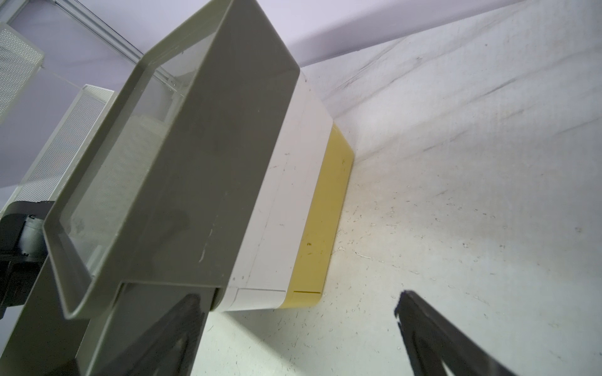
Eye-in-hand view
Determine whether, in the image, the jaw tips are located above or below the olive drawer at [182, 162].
The jaw tips appear below the olive drawer at [182, 162] in the image.
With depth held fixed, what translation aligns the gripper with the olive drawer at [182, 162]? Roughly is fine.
Move 61 millimetres left and 47 millimetres up.
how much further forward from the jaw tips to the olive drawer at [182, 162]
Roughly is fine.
It's 41 millimetres.
